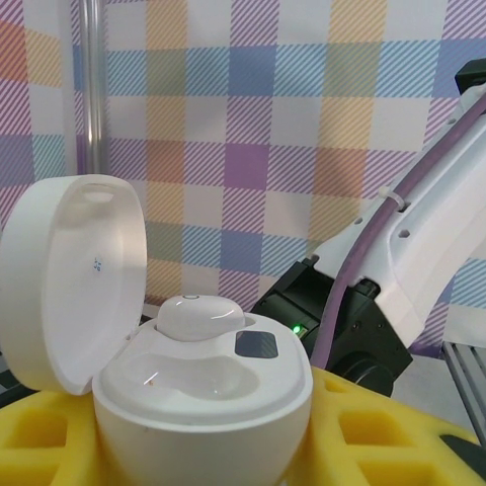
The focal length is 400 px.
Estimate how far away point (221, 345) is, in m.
0.080
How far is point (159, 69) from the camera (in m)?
0.801
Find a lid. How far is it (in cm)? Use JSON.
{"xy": [70, 270], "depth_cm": 7.6}
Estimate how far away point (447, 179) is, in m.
0.222
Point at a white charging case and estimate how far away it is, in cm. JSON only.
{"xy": [212, 410], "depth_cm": 5.5}
